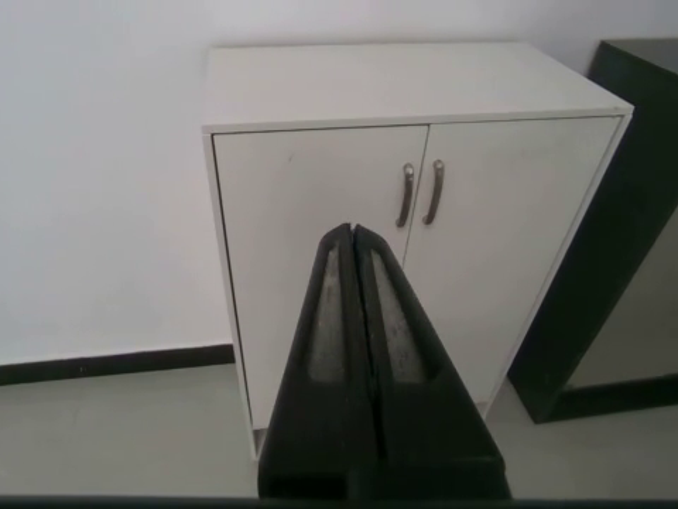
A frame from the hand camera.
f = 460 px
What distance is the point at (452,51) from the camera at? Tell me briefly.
I'd say 72.8 centimeters.
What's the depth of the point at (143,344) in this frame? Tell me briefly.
Depth: 110.4 centimeters.
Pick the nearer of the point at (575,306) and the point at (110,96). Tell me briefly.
The point at (110,96) is nearer.
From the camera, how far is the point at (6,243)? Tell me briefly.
85.7 centimeters or so.
